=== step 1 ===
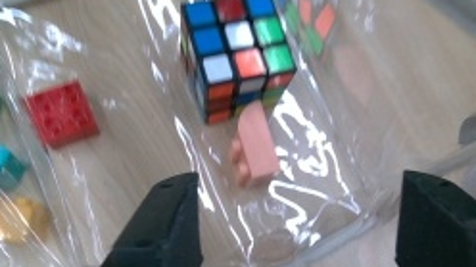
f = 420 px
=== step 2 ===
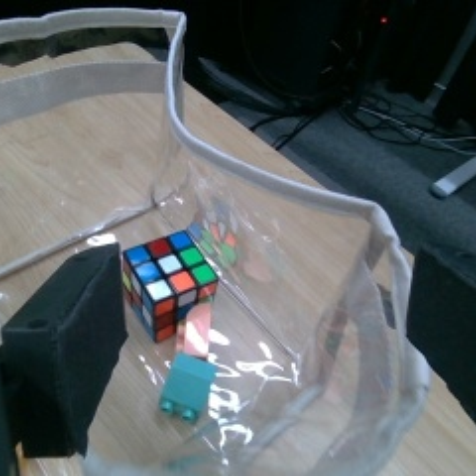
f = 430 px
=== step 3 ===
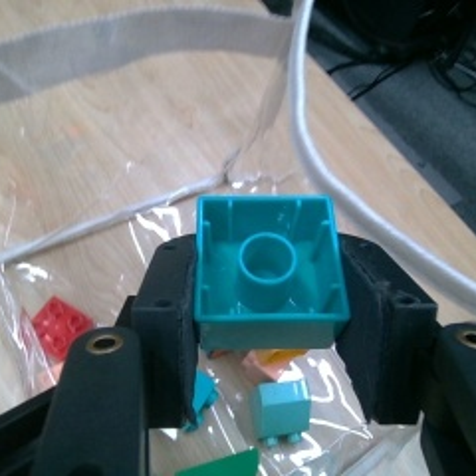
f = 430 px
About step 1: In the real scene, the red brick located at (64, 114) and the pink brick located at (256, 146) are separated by 0.117 m, point to point.
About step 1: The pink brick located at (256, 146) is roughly 0.026 m across.
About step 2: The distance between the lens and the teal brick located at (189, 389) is 0.301 m.
